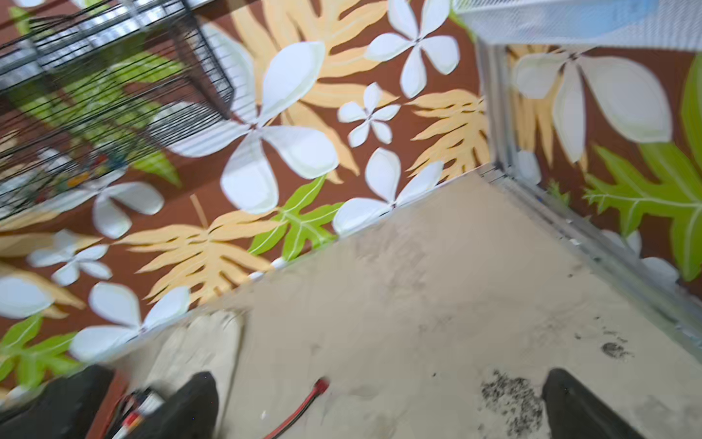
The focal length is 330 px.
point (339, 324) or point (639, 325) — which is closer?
point (639, 325)

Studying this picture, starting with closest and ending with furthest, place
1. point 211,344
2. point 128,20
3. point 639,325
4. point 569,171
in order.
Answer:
point 639,325, point 128,20, point 569,171, point 211,344

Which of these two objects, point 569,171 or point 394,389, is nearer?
point 394,389

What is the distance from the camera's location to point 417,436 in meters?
0.32

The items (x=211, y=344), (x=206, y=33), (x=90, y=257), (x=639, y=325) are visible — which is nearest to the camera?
(x=639, y=325)

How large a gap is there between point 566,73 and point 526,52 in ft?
0.27

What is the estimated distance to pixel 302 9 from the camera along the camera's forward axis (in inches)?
16.98

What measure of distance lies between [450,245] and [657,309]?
0.767 feet

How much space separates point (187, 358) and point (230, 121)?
1.053 ft

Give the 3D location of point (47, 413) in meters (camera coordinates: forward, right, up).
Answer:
(0.465, -0.383, -0.229)

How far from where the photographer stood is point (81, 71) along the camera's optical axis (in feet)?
1.39

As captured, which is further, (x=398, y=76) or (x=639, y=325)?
(x=398, y=76)

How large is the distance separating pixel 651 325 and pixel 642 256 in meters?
0.13

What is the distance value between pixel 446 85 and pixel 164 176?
0.46m

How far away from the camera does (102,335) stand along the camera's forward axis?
2.076 ft

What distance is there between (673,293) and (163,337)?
2.339ft

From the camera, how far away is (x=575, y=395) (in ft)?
0.26

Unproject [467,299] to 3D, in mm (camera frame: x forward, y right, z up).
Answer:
(398, 144, -91)

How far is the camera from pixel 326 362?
0.42 m

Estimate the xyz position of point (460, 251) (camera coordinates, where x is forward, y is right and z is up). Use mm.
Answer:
(456, 156, -42)

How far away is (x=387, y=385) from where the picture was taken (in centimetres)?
36.6

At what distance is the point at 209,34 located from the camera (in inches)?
16.80

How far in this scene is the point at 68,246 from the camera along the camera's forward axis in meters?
0.54
